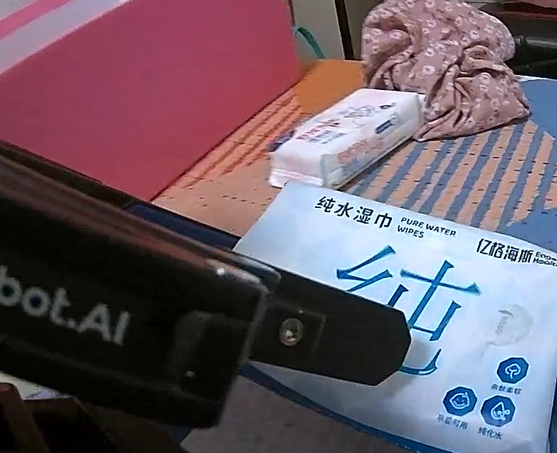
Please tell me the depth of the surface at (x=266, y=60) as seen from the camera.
0.357 meters
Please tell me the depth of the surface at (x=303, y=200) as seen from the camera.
0.169 meters
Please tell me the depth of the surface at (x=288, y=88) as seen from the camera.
0.383 meters
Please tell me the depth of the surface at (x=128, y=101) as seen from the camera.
0.276 meters
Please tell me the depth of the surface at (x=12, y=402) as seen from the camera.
0.082 meters
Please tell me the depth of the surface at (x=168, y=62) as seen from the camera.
0.290 meters
